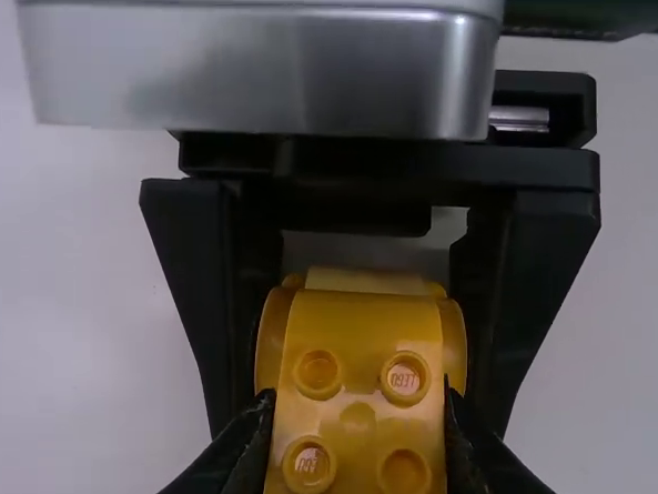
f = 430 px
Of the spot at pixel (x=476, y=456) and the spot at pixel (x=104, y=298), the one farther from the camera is the spot at pixel (x=104, y=298).
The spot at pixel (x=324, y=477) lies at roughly 78 millimetres from the camera.
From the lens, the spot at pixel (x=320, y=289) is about 103 millimetres away.
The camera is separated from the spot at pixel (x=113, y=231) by 167 millimetres.
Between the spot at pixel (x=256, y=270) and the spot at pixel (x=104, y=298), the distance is 76 millimetres.
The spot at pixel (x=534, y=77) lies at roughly 94 millimetres from the camera.
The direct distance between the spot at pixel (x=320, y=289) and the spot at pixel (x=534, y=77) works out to 68 millimetres.
